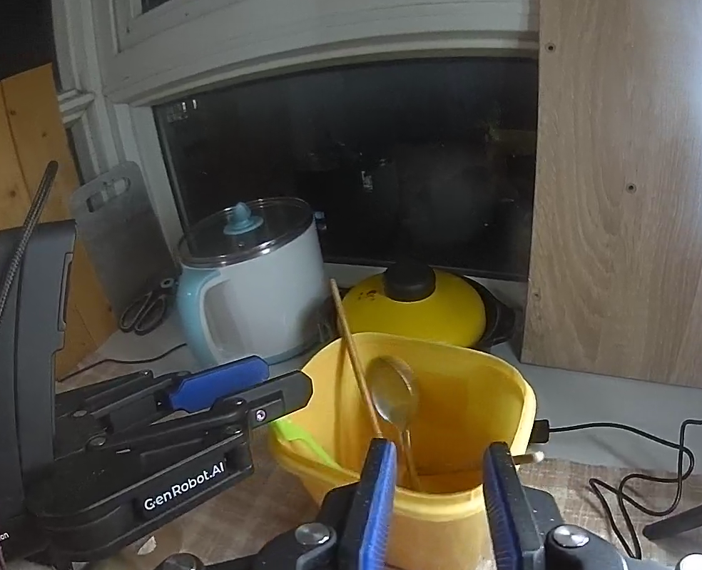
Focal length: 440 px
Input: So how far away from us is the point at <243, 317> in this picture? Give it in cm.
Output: ~47 cm
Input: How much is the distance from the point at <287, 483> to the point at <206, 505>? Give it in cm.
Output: ~8 cm
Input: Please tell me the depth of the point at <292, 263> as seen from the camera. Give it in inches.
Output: ~19 in
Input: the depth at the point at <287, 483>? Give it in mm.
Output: ~363 mm
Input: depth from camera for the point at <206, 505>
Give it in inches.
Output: ~14 in
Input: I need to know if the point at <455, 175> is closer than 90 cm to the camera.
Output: Yes
